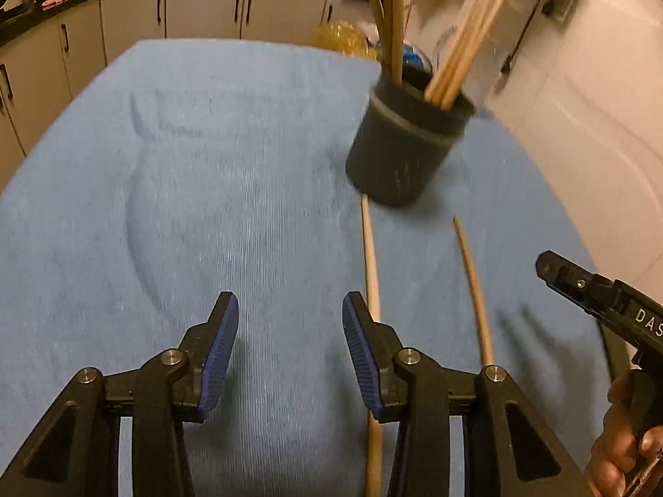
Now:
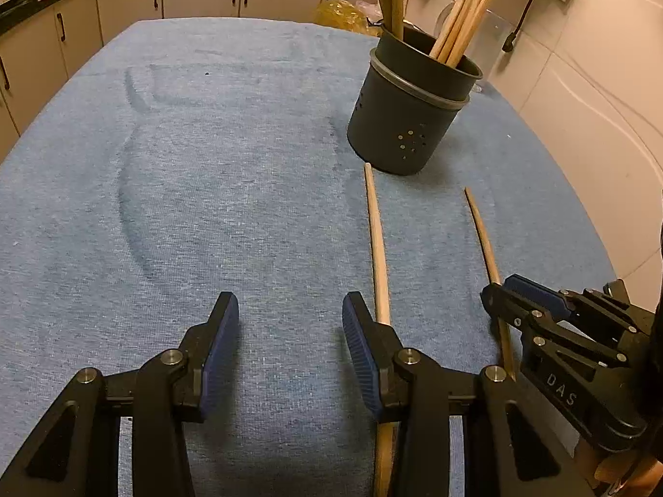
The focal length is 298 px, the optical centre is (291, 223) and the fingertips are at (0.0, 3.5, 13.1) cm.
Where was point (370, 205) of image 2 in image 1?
[365, 238]
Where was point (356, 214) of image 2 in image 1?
[352, 248]
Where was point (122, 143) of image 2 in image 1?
[128, 171]
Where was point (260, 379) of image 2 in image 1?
[260, 399]
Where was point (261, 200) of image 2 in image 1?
[263, 234]
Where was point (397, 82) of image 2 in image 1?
[394, 120]
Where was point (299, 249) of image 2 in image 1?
[297, 281]
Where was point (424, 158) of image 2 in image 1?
[418, 190]
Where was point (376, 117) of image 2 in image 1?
[374, 152]
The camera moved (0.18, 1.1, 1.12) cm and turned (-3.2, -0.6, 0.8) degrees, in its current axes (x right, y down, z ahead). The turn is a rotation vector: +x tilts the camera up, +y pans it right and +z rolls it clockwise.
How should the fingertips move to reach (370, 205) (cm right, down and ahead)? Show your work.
Same point in image 1: (365, 238)
Lens distortion: too large to triangulate
Depth by eye ≈ 19.8 cm
Right of the camera ≈ 5.4 cm
Down from the camera ≈ -1.2 cm
Offset = (right, down, depth) - fingertips = (5.4, -1.2, 19.8) - (0.0, 3.5, 13.1) = (5.4, -4.7, 6.7) cm
Between the fingers? no
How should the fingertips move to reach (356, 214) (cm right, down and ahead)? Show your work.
Same point in image 1: (352, 248)
Lens distortion: small
Corrected for the turn = (352, 248) rotated by (3.2, 0.6, -0.8) degrees = (355, 230)
Parallax in y = 230 - 214 = 16 px
Pixels from centre = 230 - 223 = 7 px
Depth = (focal length × move down - pixels from centre × move ahead) / parallax = (298 × 1.1 - 7 × 1.12) / 16 = (327.8 - 7.84) / 16 = 319.96 / 16 = 20.0 cm
Right of the camera = (x - centre x) × depth / focal length = (356 - 291) × 20.0 / 298 = 4.4 cm
Down from the camera = (y - centre y) × depth / focal length = (214 - 223) × 20.0 / 298 = -0.6 cm
Offset = (right, down, depth) - fingertips = (4.4, -0.6, 20.0) - (0.0, 3.5, 13.1) = (4.4, -4.1, 6.9) cm
Between the fingers? no
